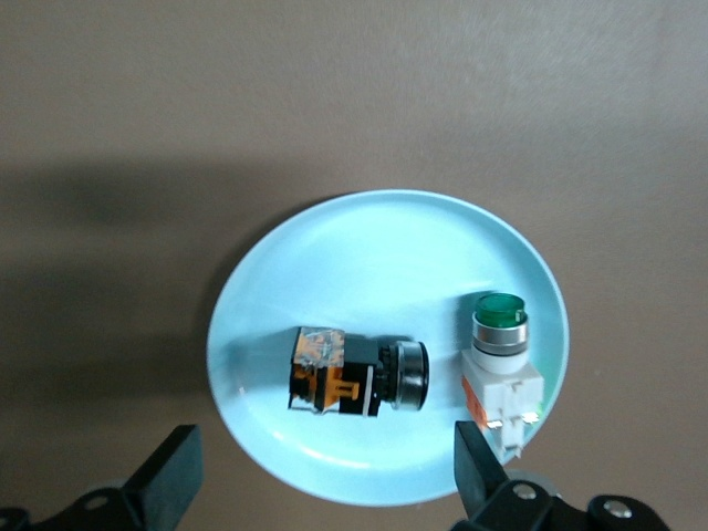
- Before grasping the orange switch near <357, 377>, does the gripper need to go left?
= Nope.
